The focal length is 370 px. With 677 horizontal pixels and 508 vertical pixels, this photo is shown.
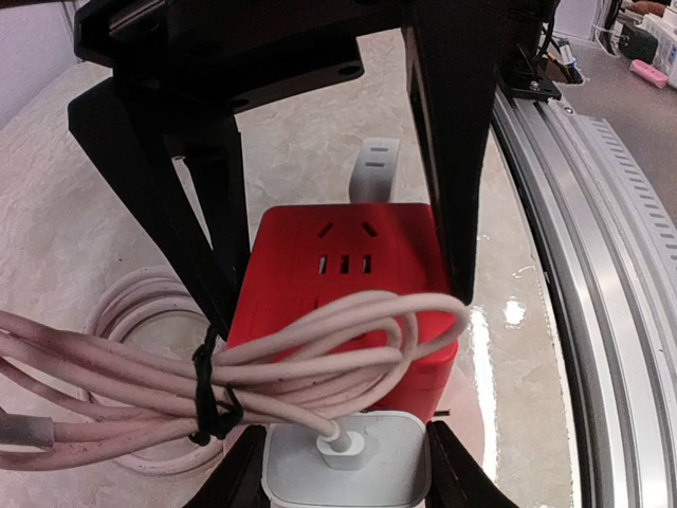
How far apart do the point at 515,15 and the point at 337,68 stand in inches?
14.21

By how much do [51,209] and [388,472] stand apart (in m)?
0.345

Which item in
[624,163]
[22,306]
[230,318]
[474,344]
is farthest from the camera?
[624,163]

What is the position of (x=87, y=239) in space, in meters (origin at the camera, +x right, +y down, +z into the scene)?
(-0.192, -0.011, 0.240)

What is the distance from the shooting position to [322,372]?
2.60 inches

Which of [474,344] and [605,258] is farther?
[605,258]

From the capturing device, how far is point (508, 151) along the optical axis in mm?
288

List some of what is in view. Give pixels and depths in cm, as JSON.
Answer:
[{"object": "red socket", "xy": [339, 254], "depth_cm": 10.4}, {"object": "white plug", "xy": [344, 471], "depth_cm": 7.8}]

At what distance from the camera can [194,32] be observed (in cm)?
6.9

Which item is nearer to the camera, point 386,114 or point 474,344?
point 474,344

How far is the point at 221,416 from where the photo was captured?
61mm

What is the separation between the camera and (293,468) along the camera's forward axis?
7.9 centimetres

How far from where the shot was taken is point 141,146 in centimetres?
7.9

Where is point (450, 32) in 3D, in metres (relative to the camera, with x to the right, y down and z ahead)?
(0.021, -0.042, 0.060)

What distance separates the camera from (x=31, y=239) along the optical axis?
0.245 m

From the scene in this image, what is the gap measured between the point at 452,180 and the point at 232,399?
6.2 centimetres

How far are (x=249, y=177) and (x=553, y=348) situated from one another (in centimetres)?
23.3

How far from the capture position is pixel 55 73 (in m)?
0.527
